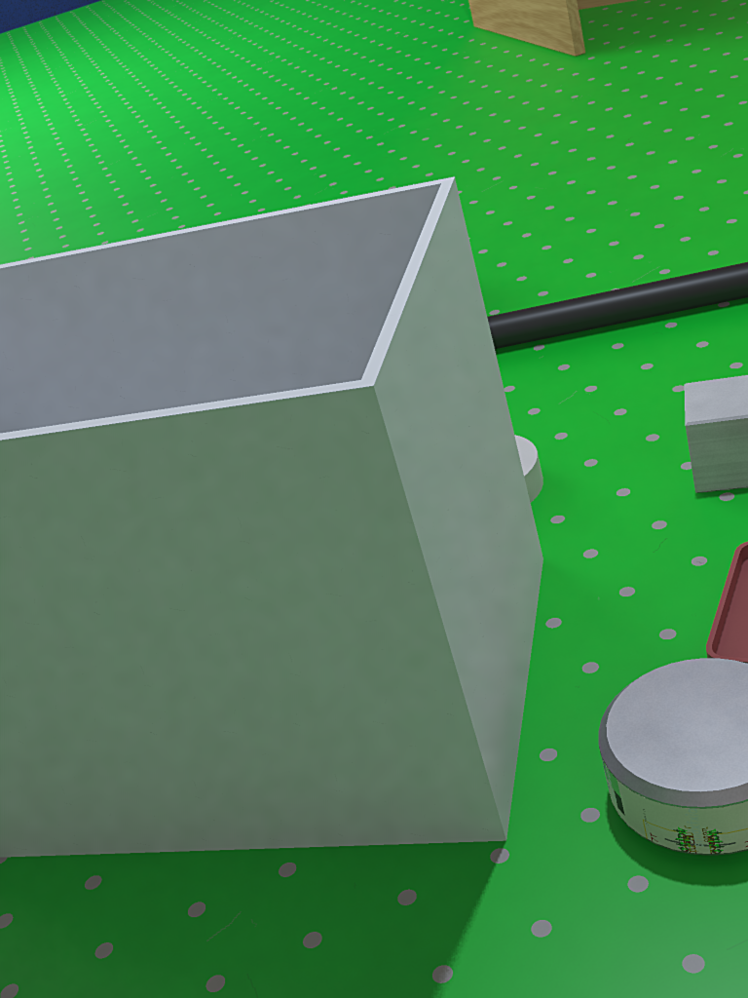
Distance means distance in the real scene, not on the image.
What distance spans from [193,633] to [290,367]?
0.20 metres

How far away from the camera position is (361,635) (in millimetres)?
482

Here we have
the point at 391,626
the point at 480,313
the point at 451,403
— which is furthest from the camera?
the point at 480,313

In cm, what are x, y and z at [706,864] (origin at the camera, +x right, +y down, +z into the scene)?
(13.0, 14.3, 49.4)

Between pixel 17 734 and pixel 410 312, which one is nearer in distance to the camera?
pixel 410 312

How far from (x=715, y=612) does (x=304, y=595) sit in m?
0.24

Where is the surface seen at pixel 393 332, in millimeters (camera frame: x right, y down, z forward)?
(7, -59, 451)

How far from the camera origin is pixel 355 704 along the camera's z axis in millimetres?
502

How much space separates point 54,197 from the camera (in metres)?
1.65

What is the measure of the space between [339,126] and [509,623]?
3.689 ft

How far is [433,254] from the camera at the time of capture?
524 millimetres

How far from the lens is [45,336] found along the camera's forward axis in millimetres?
666

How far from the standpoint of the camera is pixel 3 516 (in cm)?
48.2

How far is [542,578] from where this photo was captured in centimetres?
67.8

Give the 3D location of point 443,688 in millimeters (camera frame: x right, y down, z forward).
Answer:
(27, 74, 489)

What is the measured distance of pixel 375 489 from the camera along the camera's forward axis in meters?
0.44

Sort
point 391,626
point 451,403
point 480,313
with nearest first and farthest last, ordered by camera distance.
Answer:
1. point 391,626
2. point 451,403
3. point 480,313

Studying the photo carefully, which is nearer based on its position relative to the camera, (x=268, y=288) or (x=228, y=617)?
(x=228, y=617)

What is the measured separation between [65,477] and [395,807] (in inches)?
7.74

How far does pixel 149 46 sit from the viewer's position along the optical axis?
2450mm

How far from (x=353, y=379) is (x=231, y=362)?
0.212ft

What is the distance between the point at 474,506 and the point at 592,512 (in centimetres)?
19.2
